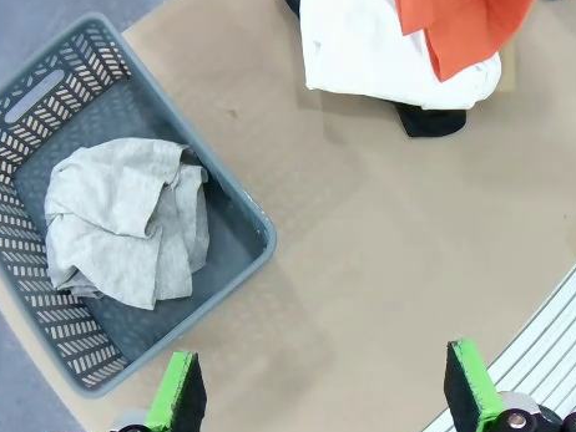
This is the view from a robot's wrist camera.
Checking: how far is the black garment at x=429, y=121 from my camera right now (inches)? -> 19.0 in
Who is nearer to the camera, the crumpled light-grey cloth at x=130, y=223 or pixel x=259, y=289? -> the crumpled light-grey cloth at x=130, y=223
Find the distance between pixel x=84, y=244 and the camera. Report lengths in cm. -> 38.8 cm
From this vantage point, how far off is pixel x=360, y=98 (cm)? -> 50.5 cm
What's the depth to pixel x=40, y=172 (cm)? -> 48.9 cm
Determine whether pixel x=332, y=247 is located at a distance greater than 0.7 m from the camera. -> no
